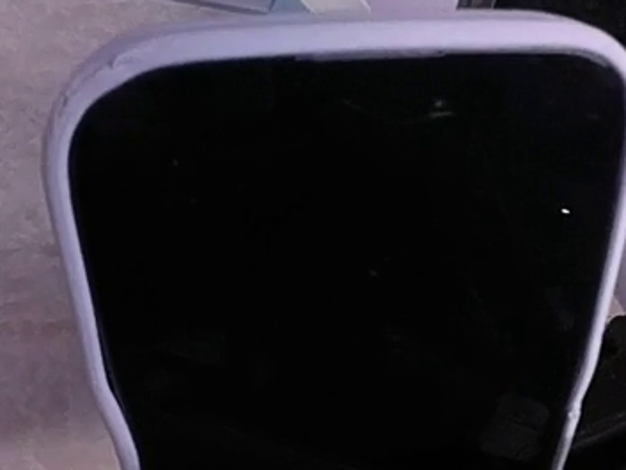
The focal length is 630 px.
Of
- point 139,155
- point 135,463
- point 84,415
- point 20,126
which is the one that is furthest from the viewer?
point 20,126

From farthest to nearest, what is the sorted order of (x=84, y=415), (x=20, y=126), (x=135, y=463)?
(x=20, y=126), (x=84, y=415), (x=135, y=463)

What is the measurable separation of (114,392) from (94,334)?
10 mm

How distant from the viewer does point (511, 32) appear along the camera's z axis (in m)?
0.067

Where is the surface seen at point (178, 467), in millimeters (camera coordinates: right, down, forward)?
(-21, 36, 91)

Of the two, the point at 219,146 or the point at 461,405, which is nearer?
the point at 219,146

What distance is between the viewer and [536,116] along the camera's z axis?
72 mm

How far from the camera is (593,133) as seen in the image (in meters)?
0.073

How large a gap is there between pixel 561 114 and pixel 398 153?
0.021m

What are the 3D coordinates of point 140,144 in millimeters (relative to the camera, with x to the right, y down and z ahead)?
(-19, -10, 67)

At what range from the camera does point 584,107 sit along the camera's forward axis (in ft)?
0.235

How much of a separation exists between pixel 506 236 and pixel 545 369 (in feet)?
0.087

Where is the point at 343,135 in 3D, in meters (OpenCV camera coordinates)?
(0.003, -0.011, 0.070)

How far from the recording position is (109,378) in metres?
0.079

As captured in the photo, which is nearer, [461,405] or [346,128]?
[346,128]

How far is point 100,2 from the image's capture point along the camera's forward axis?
0.511m

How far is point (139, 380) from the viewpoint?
0.267ft

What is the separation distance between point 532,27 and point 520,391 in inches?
2.24

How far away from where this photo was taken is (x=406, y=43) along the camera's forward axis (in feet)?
0.215

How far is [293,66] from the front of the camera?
65 millimetres

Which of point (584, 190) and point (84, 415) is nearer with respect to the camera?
point (584, 190)

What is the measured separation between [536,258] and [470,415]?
0.030 meters

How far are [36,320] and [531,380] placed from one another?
308 millimetres
